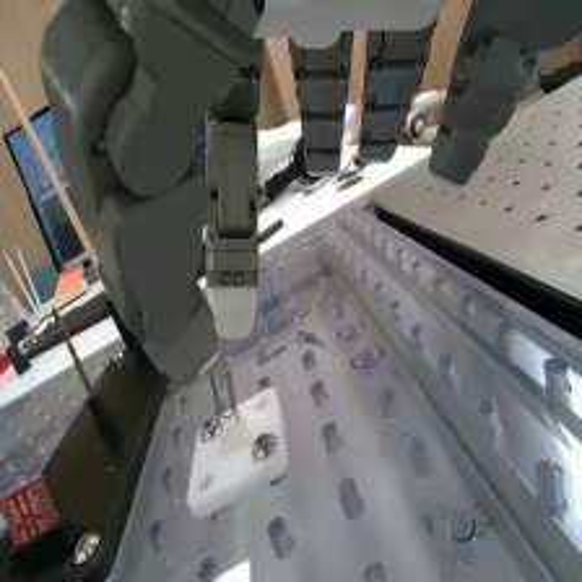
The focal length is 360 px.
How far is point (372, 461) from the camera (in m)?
0.119
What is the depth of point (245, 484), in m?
0.130
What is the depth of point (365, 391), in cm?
14.6
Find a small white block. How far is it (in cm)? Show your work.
Location: (240, 466)
Edge pixels: (188, 480), (282, 425)
Span in the image = √((282 − 188)² + (480 − 425)²) = 109 px
Physical span ≈ 4.0 cm
Depth = focal length × physical span ÷ span in the image = 360 × 4.0 ÷ 109 = 13.2 cm
